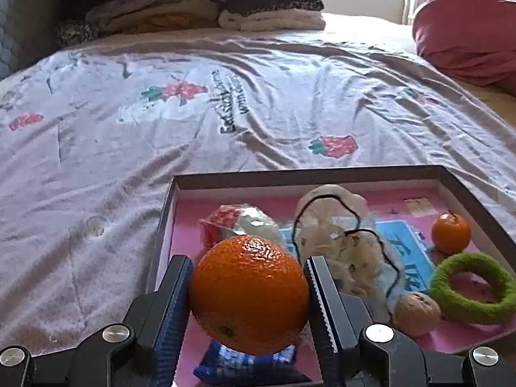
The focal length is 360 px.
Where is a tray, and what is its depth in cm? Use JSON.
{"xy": [410, 195], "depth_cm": 36.3}
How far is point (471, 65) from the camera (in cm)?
73.0
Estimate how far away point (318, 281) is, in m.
0.103
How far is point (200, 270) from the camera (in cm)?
10.4
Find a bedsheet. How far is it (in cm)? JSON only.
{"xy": [24, 239], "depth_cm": 28.5}
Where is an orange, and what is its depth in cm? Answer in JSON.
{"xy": [249, 292], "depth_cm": 9.6}
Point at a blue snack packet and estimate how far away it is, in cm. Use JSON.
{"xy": [226, 368], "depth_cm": 18.1}
